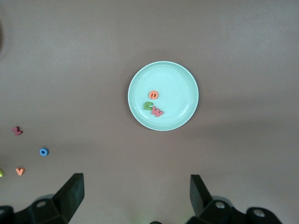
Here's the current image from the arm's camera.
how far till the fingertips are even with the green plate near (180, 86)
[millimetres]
Around 369 millimetres
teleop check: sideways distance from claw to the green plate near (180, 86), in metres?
0.099 metres right
